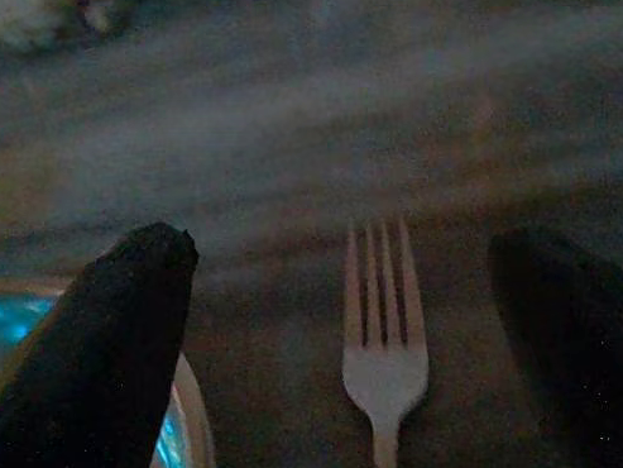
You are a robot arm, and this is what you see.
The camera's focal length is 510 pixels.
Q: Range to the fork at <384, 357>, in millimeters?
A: 131 millimeters.
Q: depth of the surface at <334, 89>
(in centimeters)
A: 23.7 centimeters.
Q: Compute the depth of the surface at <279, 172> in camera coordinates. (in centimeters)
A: 20.1 centimeters.
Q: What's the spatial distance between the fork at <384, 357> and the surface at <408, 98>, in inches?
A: 5.0 inches.
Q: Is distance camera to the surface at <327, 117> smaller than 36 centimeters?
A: Yes.
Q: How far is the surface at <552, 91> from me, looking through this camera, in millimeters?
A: 198 millimeters.
